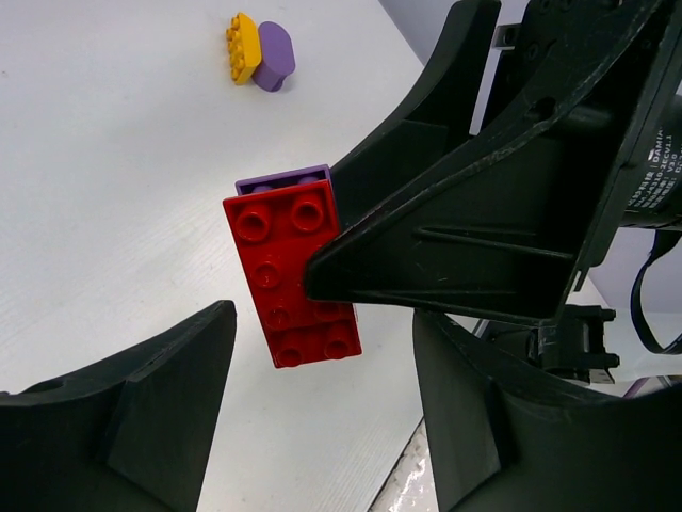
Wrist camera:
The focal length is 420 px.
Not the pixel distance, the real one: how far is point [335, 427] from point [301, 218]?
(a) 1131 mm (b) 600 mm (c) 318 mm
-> (c) 318 mm
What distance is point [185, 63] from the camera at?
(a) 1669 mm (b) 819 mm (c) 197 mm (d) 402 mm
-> (d) 402 mm
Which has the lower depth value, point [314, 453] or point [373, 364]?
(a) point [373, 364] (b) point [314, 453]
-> (b) point [314, 453]
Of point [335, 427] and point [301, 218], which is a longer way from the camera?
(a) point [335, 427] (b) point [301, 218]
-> (a) point [335, 427]
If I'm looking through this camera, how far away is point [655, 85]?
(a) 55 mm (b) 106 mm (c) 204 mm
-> (b) 106 mm
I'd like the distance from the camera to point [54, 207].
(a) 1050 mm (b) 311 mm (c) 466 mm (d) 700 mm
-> (b) 311 mm
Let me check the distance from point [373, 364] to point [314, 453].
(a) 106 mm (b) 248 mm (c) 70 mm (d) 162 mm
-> (a) 106 mm
